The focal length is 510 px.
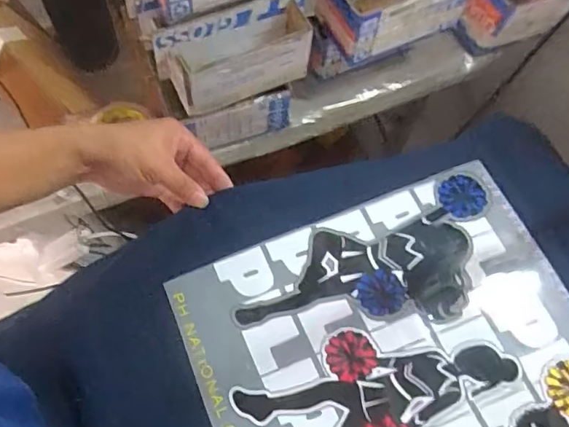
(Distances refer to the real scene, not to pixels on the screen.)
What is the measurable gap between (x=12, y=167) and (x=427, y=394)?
1.320ft

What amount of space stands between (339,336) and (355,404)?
0.06 m

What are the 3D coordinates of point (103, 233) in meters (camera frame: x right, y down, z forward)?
(-0.269, 0.030, 0.728)

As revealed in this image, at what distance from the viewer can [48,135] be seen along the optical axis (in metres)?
0.42

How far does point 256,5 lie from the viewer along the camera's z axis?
1.967 ft

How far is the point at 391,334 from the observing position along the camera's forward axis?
46.2cm

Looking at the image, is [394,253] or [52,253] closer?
[394,253]

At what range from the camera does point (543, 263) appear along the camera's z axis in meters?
0.50

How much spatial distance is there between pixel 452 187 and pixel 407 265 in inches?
3.88

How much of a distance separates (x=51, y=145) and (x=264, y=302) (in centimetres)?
23.4

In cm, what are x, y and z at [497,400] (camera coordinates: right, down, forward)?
(18.0, 16.1, 44.3)

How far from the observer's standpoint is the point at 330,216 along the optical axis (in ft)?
1.67

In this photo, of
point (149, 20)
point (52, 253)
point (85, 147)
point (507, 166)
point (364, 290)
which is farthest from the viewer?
point (52, 253)

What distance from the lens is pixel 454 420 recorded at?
1.416ft

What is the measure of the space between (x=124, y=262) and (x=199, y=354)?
0.12 meters

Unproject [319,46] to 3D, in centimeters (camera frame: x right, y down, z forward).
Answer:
(4.1, -21.1, 69.1)

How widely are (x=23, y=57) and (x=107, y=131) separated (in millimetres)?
268

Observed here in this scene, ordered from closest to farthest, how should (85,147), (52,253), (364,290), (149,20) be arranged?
(85,147) < (364,290) < (149,20) < (52,253)

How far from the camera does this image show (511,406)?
442mm

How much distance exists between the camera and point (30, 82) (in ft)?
2.06

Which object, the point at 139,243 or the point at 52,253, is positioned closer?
the point at 139,243

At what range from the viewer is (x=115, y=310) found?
452 mm
